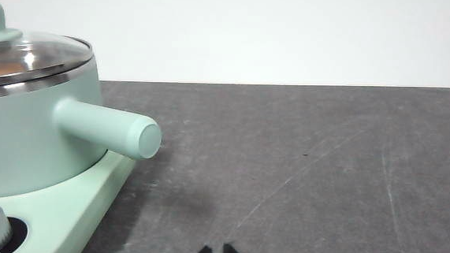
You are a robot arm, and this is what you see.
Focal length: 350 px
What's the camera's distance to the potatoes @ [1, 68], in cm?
25.1 cm

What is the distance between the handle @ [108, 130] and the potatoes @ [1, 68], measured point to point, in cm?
8.6 cm

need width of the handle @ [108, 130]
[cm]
2.9 cm

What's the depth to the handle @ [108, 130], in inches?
9.8 in

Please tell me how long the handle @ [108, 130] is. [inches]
3.5 in

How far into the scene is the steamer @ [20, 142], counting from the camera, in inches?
10.6 in

